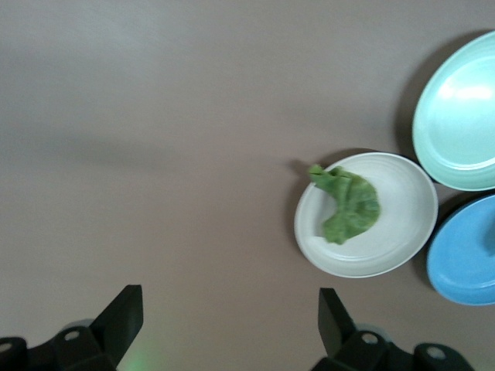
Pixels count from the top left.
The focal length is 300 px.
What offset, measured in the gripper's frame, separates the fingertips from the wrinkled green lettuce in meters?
0.165 m right, 0.001 m up, 0.271 m forward
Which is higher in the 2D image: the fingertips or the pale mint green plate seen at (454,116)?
the pale mint green plate seen at (454,116)
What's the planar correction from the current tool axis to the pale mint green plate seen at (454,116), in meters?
0.274 m right, 0.136 m up
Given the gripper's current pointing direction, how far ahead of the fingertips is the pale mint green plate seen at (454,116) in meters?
0.232 m
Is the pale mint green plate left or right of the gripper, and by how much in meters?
0.274 m right
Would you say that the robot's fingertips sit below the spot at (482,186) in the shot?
yes
